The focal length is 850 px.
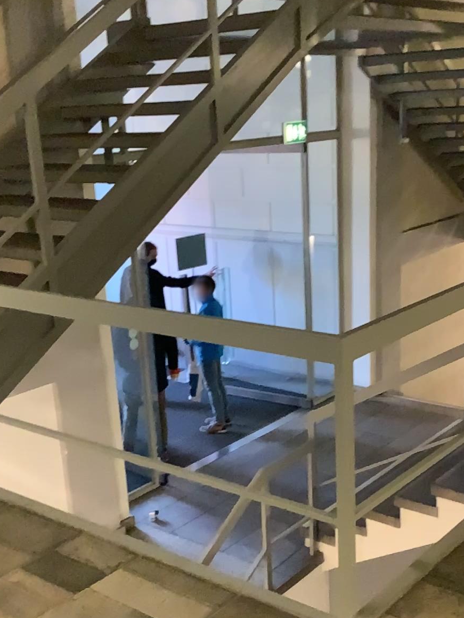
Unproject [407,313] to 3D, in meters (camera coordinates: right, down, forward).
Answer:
(0.54, 0.02, 2.63)

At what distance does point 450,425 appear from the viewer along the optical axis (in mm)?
2961

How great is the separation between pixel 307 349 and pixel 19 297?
1.18 meters

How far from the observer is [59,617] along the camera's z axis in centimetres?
260

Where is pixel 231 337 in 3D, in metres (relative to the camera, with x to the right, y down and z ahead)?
(0.00, 0.09, 2.57)

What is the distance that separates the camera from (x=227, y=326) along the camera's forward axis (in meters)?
2.61

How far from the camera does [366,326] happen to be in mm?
2477

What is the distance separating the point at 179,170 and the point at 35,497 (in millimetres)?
2096

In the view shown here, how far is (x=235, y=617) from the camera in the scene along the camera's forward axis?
2.55 meters

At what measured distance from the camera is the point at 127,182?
4.50 metres

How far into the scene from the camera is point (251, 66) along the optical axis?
15.8ft

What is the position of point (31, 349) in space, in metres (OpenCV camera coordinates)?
(-0.97, 0.20, 4.12)

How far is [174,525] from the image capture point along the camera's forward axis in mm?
3157

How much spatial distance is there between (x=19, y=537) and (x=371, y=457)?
1352 millimetres

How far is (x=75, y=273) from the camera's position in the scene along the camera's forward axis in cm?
414
